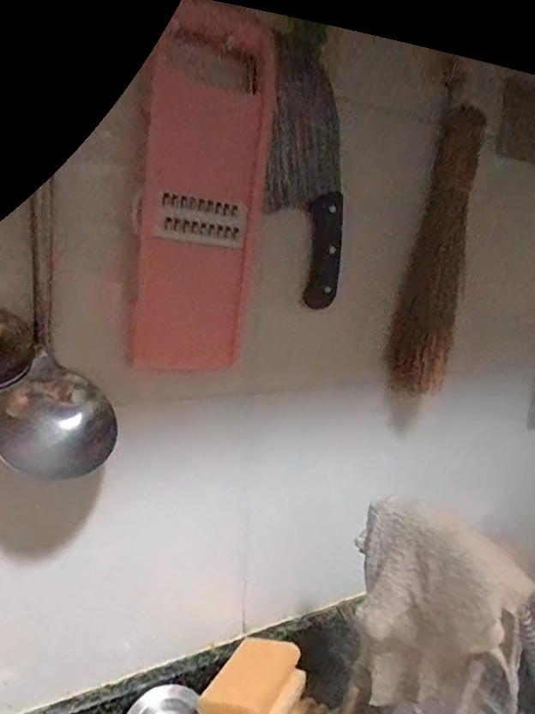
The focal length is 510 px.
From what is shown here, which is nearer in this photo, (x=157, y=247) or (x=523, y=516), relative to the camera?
(x=157, y=247)

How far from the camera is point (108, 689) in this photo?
0.488 m

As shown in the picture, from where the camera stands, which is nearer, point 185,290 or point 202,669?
point 185,290

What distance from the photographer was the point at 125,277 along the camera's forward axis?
1.386 ft

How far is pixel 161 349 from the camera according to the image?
1.490ft

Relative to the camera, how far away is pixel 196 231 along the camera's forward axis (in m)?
0.425

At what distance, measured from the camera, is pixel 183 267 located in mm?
426

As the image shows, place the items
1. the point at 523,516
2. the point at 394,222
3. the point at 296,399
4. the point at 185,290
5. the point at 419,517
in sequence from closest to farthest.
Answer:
the point at 419,517, the point at 185,290, the point at 394,222, the point at 296,399, the point at 523,516

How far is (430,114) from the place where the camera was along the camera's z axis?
37.8cm

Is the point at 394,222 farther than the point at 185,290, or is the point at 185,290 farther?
the point at 394,222

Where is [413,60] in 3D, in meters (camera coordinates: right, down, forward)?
(0.108, -0.219, 0.378)

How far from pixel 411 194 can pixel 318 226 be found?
8.9cm

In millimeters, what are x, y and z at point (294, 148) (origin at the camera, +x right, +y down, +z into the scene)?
(25, -190, 467)

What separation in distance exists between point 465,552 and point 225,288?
0.280m

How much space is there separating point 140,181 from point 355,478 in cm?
49.8

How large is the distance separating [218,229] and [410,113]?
0.595ft

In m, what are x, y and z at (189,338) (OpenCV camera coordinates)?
(-0.069, -0.016, 0.451)

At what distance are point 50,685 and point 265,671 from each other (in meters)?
0.227

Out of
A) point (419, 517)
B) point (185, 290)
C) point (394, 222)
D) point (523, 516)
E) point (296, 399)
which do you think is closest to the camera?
point (419, 517)

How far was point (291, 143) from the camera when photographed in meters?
0.465

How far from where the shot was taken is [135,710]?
1.556 feet

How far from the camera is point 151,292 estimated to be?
428 millimetres

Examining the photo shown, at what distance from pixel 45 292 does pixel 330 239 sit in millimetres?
259
